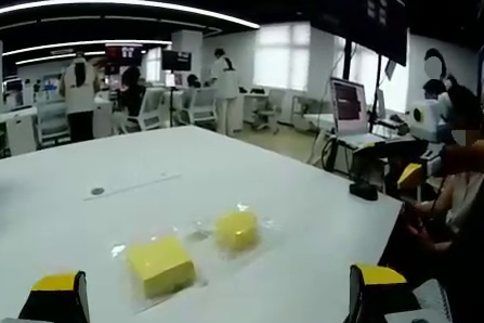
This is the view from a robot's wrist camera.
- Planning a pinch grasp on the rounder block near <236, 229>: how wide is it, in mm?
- My estimate is 78 mm.
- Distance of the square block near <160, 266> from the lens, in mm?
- It's 295 mm away.
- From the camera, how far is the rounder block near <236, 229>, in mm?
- It's 395 mm away.
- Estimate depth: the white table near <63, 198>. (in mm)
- Somewhere near 500 mm.
